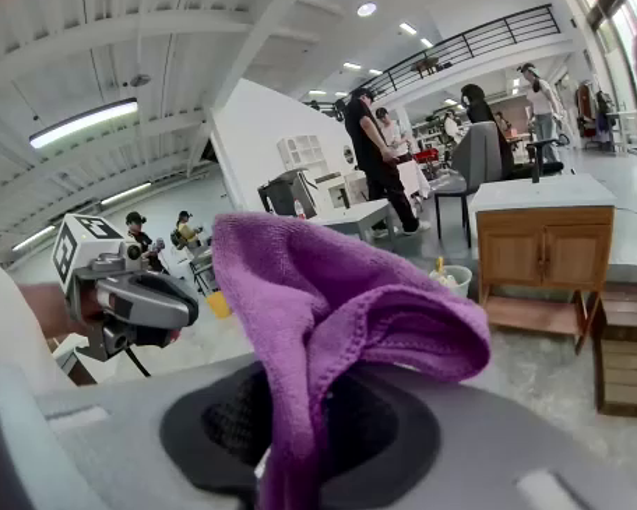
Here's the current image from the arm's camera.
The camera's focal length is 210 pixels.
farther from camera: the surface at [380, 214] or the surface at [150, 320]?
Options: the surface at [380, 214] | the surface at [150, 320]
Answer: the surface at [380, 214]
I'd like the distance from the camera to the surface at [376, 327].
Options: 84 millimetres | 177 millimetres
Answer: 84 millimetres
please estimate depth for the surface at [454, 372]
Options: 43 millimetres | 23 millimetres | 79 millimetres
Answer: 79 millimetres
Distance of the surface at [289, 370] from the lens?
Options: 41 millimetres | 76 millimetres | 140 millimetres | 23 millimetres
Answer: 76 millimetres
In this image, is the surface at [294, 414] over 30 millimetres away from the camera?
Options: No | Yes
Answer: Yes
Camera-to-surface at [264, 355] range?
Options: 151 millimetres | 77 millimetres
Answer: 77 millimetres
